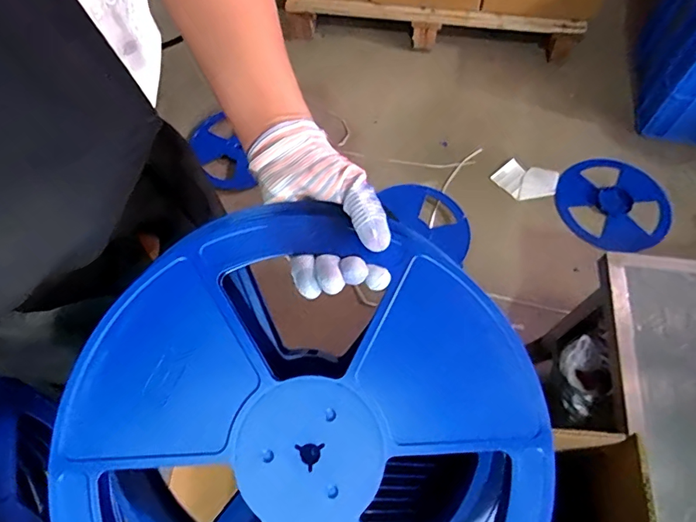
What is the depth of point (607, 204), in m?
1.36
